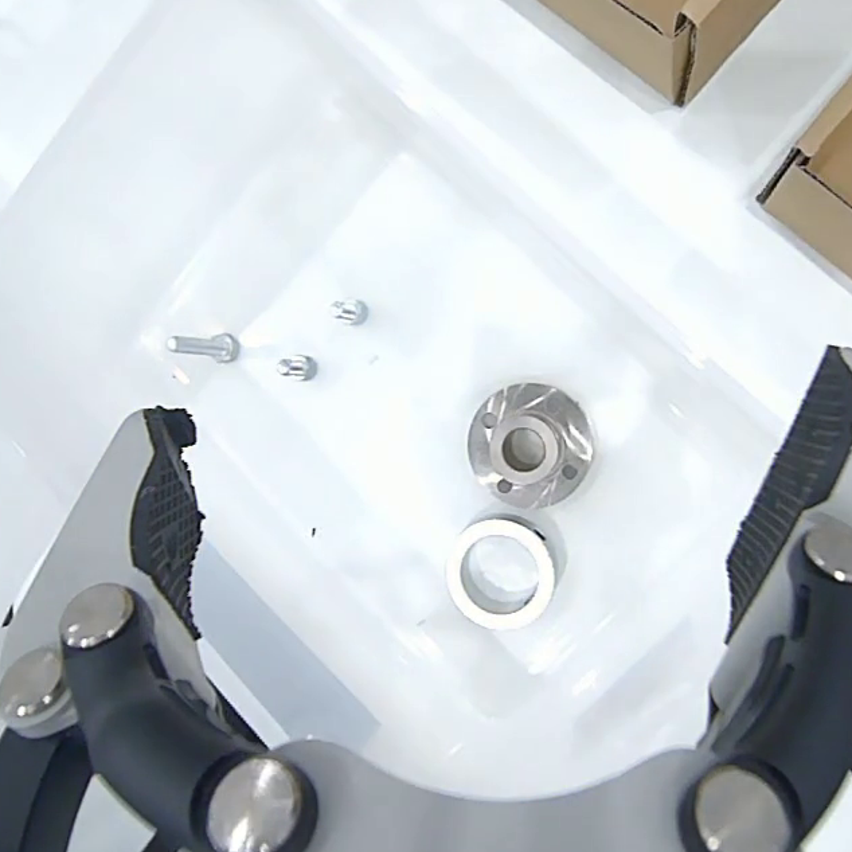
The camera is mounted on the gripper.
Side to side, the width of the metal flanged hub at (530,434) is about 0.057m.
